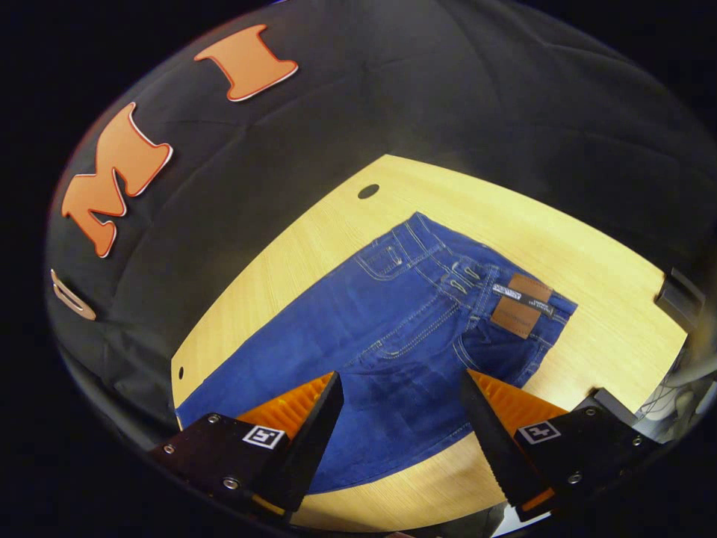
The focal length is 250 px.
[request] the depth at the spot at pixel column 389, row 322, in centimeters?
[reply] It's about 27.1 cm away.
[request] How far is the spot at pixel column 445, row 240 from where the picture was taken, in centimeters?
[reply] Approximately 30.6 cm.
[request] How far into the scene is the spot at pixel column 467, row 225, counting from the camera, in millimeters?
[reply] The camera is 319 mm from the spot at pixel column 467, row 225.
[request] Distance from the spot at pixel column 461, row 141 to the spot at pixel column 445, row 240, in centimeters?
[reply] 49.2 cm
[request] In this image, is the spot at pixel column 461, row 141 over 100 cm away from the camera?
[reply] No
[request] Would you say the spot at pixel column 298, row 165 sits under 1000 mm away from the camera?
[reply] Yes
